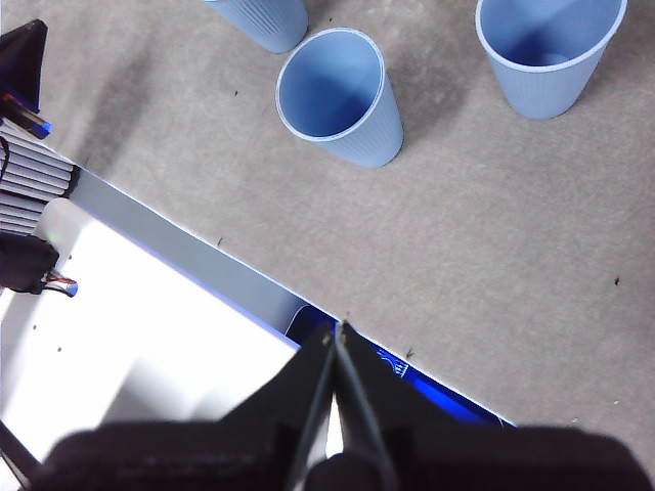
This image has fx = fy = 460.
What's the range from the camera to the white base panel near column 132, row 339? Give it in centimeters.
49.5
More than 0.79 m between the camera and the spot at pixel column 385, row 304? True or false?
False.
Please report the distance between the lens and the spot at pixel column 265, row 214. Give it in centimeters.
45.3
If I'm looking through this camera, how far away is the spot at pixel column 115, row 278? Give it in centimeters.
51.5
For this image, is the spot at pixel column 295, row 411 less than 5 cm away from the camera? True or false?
False.
